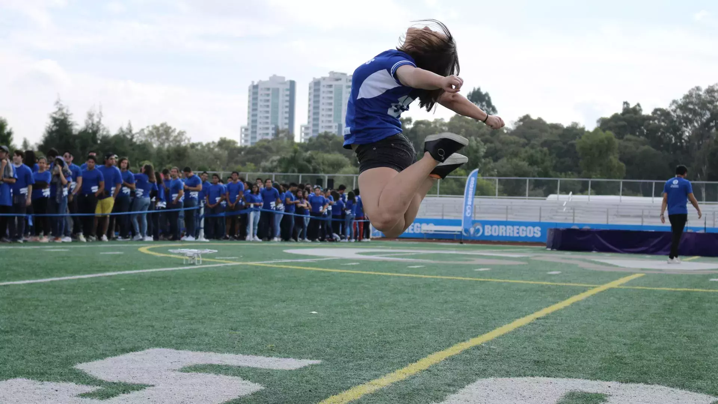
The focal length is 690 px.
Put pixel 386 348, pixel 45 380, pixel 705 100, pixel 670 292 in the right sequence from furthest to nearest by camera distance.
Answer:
pixel 705 100 → pixel 670 292 → pixel 386 348 → pixel 45 380

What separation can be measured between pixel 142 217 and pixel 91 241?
1821 millimetres

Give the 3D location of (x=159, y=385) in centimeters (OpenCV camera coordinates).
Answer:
(-101, 93, 350)

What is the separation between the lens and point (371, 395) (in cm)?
341

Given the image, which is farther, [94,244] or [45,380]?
[94,244]

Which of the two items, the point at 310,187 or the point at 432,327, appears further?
the point at 310,187

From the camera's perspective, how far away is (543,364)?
4.24 meters

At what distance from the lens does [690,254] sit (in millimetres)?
19578

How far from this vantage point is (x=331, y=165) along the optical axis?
245 feet

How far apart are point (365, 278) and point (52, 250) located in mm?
6356

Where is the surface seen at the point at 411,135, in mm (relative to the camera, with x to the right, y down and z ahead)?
(5796, -7334, 76812)

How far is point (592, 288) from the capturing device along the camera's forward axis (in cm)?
873

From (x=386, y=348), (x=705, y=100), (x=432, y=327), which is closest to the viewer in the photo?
(x=386, y=348)

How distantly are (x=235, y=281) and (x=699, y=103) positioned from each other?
253ft

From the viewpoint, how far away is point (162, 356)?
4.19m

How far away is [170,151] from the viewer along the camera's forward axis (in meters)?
69.8

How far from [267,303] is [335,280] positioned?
2382 mm

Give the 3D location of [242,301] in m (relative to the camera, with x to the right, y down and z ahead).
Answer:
(-1.14, 0.97, 6.75)

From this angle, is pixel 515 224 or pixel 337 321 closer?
pixel 337 321

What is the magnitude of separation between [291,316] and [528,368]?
2332 millimetres

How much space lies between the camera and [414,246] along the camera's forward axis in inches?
827

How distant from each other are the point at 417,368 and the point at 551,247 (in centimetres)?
1829

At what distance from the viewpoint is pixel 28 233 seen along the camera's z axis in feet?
52.2
